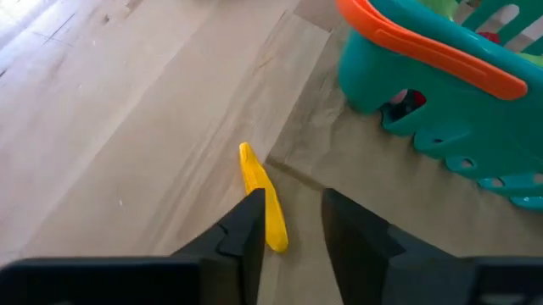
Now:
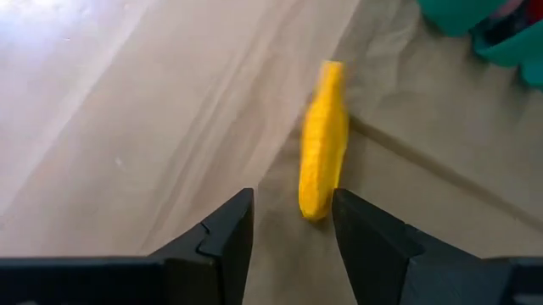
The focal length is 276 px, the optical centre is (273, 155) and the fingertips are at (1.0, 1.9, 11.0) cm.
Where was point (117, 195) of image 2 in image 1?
[118, 228]
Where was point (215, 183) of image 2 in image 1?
[195, 220]
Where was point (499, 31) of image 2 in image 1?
[398, 112]
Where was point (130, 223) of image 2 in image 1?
[127, 250]
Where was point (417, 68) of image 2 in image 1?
[344, 136]
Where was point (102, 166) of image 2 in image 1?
[107, 205]
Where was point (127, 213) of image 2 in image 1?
[125, 243]
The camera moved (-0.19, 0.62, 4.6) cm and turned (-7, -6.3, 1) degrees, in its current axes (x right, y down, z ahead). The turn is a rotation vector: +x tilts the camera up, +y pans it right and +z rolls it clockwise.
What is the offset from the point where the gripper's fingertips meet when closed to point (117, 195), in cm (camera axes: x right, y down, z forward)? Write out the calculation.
In image 1: (118, 228)
Lens distortion: small
Without the rotation = (118, 228) rotated by (7, 6.3, -1) degrees = (160, 192)
Parallax in x = 160 − 117 = 43 px
Pixels from centre = 160 − 273 = -113 px
Depth = (focal length × move right − pixels from centre × move ahead) / parallax = (276 × (-0.19) − (-113) × 4.6) / 43 = (-52.44 − (-519.8)) / 43 = 467.36 / 43 = 10.9 cm
Right of the camera = (x − centre x) × depth / focal length = (117 − 273) × 10.9 / 276 = -6.2 cm
Down from the camera = (y − centre y) × depth / focal length = (195 − 155) × 10.9 / 276 = 1.6 cm
From the fingertips = (right, down, depth) − fingertips = (-6.2, 1.6, 10.9) − (1.0, 1.9, 11.0) = (-7.2, -0.3, -0.1) cm
Would the fingertips close on that exact spot? no
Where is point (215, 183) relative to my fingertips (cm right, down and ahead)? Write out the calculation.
In image 1: (195, 220)
Lens distortion: small
Without the rotation = (195, 220) rotated by (7, 6.3, -1) degrees = (229, 185)
Parallax in x = 229 − 215 = 14 px
Pixels from centre = 229 − 273 = -44 px
Depth = (focal length × move right − pixels from centre × move ahead) / parallax = (276 × (-0.19) − (-44) × 4.6) / 14 = (-52.44 − (-202.4)) / 14 = 149.96 / 14 = 10.7 cm
Right of the camera = (x − centre x) × depth / focal length = (215 − 273) × 10.7 / 276 = -2.2 cm
Down from the camera = (y − centre y) × depth / focal length = (183 − 155) × 10.7 / 276 = 1.1 cm
From the fingertips = (right, down, depth) − fingertips = (-2.2, 1.1, 10.7) − (1.0, 1.9, 11.0) = (-3.2, -0.8, -0.3) cm
Would the fingertips close on that exact spot? maybe
